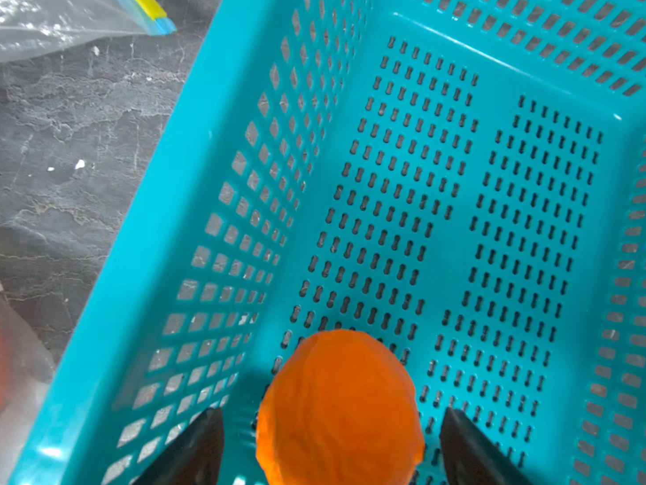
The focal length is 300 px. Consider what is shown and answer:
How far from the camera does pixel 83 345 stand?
7.5 cm

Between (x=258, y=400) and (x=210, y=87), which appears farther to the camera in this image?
(x=258, y=400)

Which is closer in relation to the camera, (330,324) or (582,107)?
(330,324)

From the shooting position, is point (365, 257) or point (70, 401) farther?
point (365, 257)

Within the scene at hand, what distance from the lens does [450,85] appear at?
20.0 cm

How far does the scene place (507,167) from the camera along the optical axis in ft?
0.644

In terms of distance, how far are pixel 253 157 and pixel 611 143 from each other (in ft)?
0.817

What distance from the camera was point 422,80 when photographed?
7.91 inches

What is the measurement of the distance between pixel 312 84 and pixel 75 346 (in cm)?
12.6

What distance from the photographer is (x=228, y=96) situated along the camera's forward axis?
8.5cm

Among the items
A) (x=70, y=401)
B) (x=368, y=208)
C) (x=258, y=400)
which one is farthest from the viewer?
(x=368, y=208)

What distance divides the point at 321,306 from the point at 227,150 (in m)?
0.109

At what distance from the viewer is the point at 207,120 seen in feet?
0.275

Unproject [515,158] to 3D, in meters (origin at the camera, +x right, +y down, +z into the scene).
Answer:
(0.131, -0.053, 0.197)

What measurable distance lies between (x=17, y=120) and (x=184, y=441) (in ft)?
0.714

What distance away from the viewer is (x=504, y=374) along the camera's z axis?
179 mm

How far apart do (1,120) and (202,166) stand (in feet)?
0.638

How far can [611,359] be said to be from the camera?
0.553ft

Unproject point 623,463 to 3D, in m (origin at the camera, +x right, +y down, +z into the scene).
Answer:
(0.163, 0.112, 0.150)

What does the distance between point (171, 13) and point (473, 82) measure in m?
0.205

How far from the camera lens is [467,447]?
72mm

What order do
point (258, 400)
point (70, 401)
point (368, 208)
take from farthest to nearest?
point (368, 208)
point (258, 400)
point (70, 401)

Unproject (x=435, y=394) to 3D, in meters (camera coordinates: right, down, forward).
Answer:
(0.070, 0.088, 0.178)
